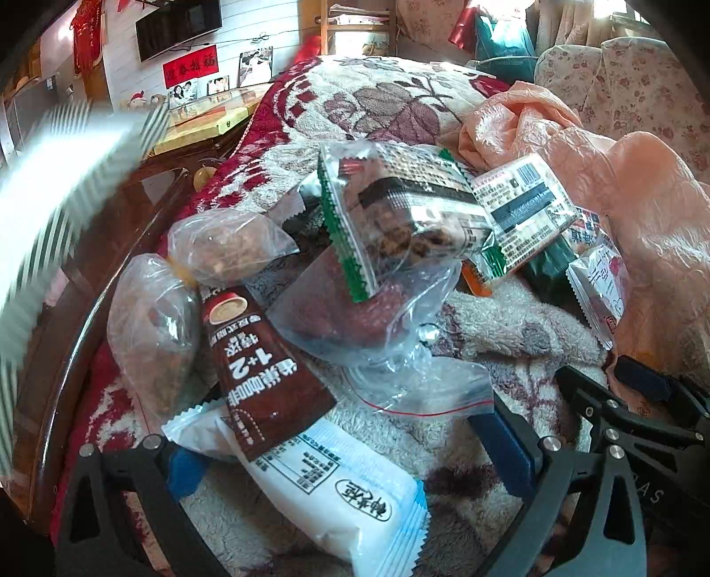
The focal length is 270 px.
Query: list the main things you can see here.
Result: there are snack packets, clear zip bags, a brown sachet, a floral blanket, a pink quilted cover, a wall-mounted screen and a floral sofa.
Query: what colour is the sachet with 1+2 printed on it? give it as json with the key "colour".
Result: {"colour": "brown"}
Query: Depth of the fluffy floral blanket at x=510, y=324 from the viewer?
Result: Roughly 119mm
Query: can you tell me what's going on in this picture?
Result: a pile of snack packets and clear plastic bags sits on a fluffy floral blanket in a living room, with black gripper parts showing along the bottom edge.
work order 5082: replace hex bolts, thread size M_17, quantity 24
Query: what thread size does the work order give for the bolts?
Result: M_17
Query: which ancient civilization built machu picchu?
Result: machu picchu was built by the inca.
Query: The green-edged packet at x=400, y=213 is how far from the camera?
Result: Roughly 77mm
